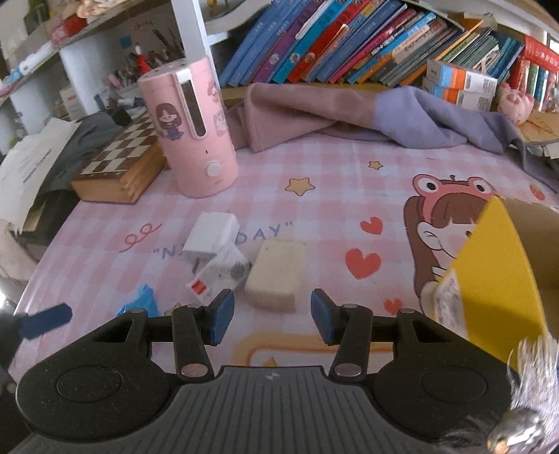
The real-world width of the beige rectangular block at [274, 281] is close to 42 mm.
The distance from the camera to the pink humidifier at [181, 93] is 218 mm.
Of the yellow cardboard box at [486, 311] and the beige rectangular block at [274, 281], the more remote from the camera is the beige rectangular block.
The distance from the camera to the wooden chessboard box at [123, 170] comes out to 314 mm.
